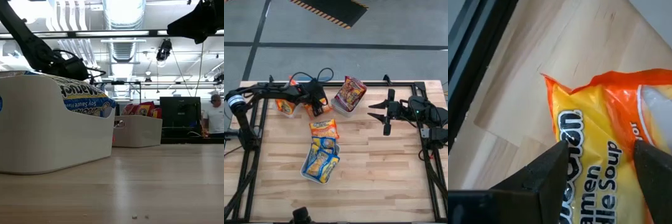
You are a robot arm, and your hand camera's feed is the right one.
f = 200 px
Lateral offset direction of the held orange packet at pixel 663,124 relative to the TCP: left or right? right
